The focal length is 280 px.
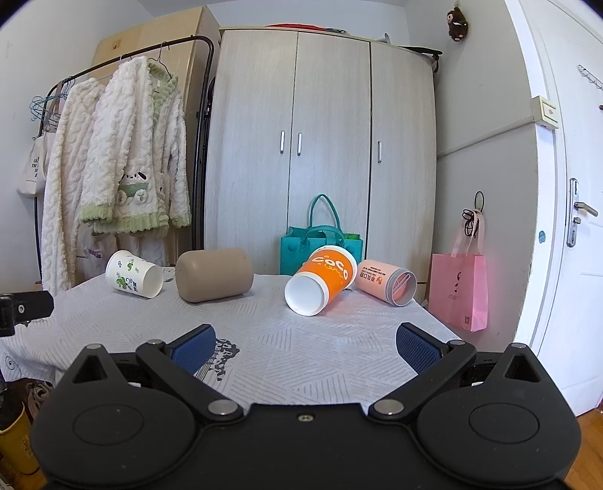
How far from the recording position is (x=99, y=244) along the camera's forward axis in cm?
109.9

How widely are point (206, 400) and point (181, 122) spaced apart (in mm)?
1178

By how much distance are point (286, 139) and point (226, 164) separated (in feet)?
0.889

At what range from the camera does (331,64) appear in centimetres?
102.9

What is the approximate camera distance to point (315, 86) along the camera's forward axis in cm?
104.5

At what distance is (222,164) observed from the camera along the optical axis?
1071 mm

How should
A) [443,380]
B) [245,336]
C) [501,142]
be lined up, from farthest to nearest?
[501,142] → [245,336] → [443,380]

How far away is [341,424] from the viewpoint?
0.051m

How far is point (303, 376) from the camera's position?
0.756ft

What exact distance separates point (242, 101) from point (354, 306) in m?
1.020

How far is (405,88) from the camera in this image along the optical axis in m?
1.084

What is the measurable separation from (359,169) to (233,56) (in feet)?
2.532

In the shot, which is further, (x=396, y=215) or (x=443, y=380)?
(x=396, y=215)

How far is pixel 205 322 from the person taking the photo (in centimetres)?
32.5

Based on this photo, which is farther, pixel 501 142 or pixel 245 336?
pixel 501 142

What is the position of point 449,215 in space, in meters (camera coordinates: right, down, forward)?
(0.654, -0.215, 1.123)

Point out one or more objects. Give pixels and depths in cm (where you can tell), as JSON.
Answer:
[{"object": "pink cup", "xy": [386, 282], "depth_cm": 42.2}, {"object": "tan cup", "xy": [213, 274], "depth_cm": 37.5}, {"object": "pink bag", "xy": [459, 290], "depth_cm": 89.4}, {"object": "orange cup", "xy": [322, 280], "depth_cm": 37.1}, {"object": "wardrobe", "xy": [320, 150], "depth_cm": 110.6}, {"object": "door", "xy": [573, 210]}]

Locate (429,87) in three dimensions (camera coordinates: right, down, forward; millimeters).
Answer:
(624, -875, 1092)
